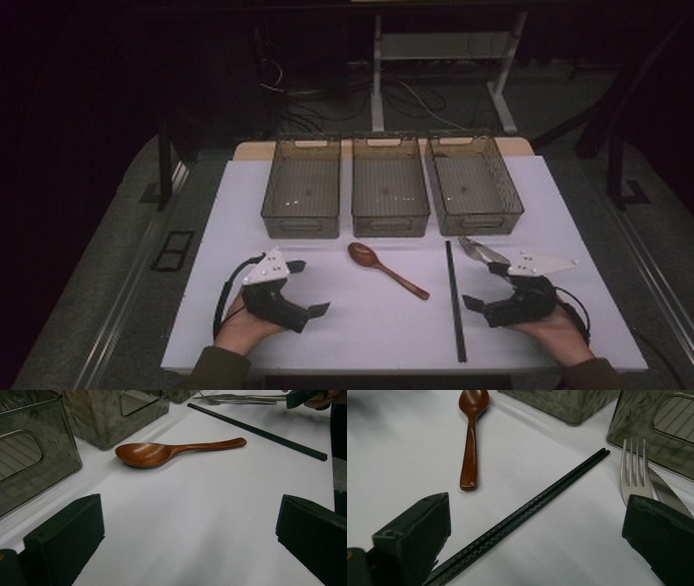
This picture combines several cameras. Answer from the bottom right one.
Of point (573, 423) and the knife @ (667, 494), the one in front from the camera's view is the knife @ (667, 494).
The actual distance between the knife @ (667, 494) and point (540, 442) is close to 122mm.
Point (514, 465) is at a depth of 187mm.
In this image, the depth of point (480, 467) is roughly 189mm.
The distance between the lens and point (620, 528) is 140mm.
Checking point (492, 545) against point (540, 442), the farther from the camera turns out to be point (540, 442).
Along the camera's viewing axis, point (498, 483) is 175mm out.
